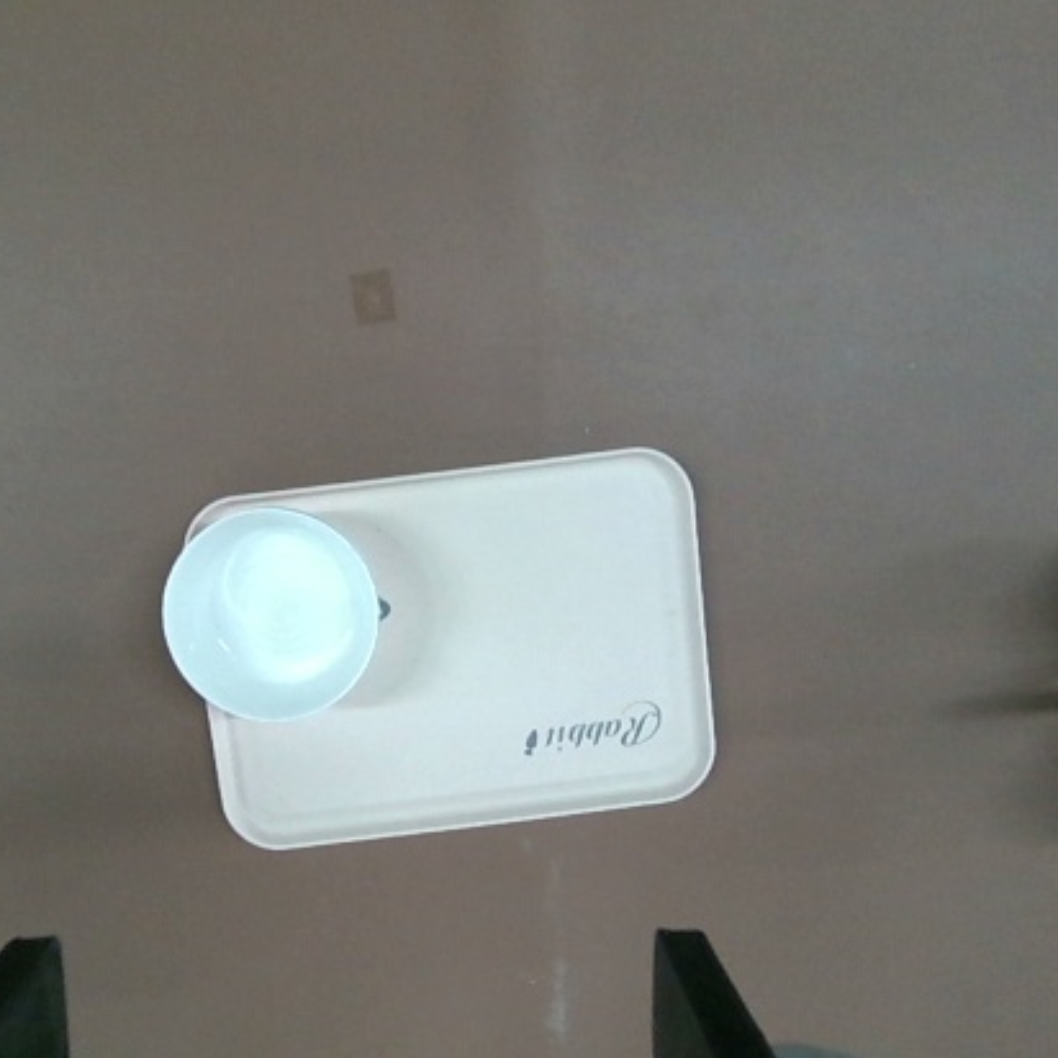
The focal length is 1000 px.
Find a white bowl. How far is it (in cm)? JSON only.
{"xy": [268, 602], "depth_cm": 59.1}
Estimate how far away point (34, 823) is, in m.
0.622
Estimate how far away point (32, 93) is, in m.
0.568
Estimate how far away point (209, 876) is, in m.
0.628
